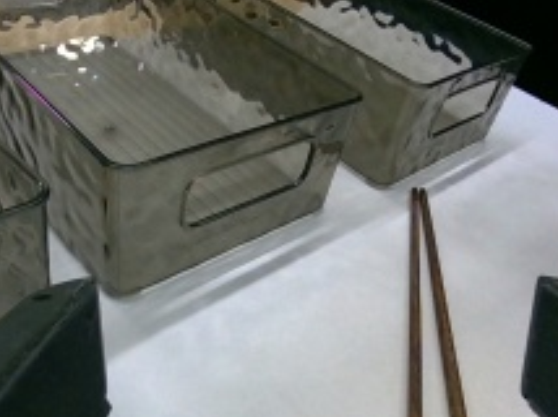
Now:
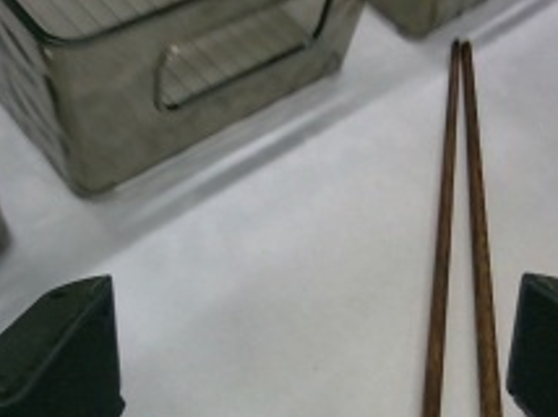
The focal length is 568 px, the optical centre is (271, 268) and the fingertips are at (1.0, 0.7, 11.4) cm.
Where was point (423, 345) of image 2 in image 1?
out of view
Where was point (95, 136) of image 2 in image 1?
[132, 243]
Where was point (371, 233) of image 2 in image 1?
[354, 329]
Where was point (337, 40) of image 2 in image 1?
[318, 184]
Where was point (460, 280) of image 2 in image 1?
[431, 365]
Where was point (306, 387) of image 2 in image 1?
out of view
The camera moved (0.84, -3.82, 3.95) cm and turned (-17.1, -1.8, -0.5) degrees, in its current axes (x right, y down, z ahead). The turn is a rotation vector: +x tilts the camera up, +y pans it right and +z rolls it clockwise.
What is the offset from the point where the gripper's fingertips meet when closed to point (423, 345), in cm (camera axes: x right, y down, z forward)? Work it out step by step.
Match in image 1: out of view, so can't triangulate
Depth by eye ≈ 21.6 cm
Right of the camera = (x − centre x) × depth / focal length = (423 − 271) × 21.6 / 568 = 5.8 cm
Down from the camera = (y − centre y) × depth / focal length = (345 − 268) × 21.6 / 568 = 2.9 cm
From the fingertips = (right, down, depth) − fingertips = (5.8, 2.9, 21.6) − (1.0, 0.7, 11.4) = (4.8, 2.2, 10.2) cm
Would the fingertips close on that exact spot? no
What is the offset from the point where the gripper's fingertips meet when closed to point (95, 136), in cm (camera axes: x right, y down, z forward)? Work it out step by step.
Match in image 1: (132, 243)
Lens distortion: small
With the camera's turn undone = (132, 243) rotated by (17.1, 1.8, 0.5) degrees = (144, 65)
Disparity in y = 65 − 136 = -71 px
Pixels from centre = 65 − 268 = -203 px
Depth = (focal length × move down − pixels from centre × move ahead) / disparity = (568 × (-3.82) − (-203) × 3.95) / (-71) = (-2169.76 − (-801.85)) / (-71) = -1367.91 / (-71) = 19.3 cm
Right of the camera = (x − centre x) × depth / focal length = (95 − 271) × 19.3 / 568 = -6.0 cm
Down from the camera = (y − centre y) × depth / focal length = (136 − 268) × 19.3 / 568 = -4.5 cm
From the fingertips = (right, down, depth) − fingertips = (-6.0, -4.5, 19.3) − (1.0, 0.7, 11.4) = (-7.0, -5.2, 7.9) cm
Would the fingertips close on that exact spot? no
